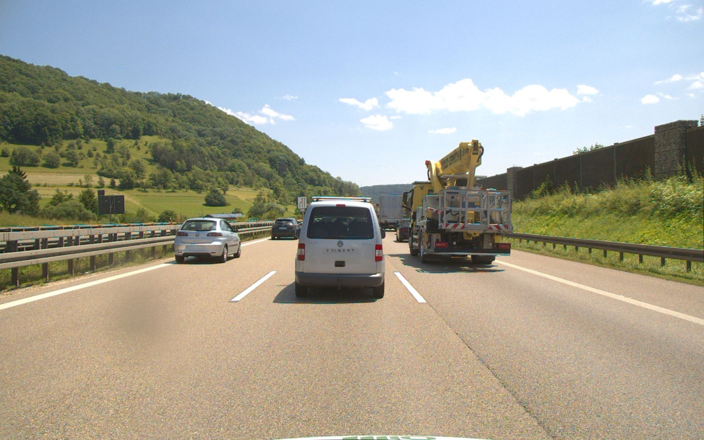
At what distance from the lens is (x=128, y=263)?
755 inches

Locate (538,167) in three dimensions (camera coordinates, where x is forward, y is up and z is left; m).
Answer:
(49.60, 3.95, -15.13)

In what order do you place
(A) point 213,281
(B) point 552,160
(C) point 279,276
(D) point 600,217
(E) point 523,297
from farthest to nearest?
(B) point 552,160
(D) point 600,217
(C) point 279,276
(A) point 213,281
(E) point 523,297

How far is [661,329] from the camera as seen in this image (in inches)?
327

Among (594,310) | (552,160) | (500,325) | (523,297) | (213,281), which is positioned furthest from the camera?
(552,160)

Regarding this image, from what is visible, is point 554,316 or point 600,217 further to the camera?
point 600,217

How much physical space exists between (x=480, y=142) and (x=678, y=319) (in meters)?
9.80

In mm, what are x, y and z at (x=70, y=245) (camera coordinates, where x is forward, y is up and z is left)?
(15753, -733, 7636)

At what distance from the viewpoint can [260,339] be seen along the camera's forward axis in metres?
7.41

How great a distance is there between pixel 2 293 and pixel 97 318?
15.6ft

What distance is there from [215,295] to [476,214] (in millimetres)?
10756

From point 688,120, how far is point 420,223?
54.3 feet

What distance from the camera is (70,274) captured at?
15689mm

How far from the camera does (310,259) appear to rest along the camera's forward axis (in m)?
10.7

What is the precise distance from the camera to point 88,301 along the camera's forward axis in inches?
419

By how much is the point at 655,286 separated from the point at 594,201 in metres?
21.0

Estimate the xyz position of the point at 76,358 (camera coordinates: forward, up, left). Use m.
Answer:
(6.33, -1.45, 3.01)

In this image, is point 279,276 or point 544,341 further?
point 279,276

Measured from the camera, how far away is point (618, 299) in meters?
11.4

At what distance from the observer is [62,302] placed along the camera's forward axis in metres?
10.6

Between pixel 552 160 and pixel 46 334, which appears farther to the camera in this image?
pixel 552 160

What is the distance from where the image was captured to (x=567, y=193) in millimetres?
37635

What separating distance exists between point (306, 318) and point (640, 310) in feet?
18.3
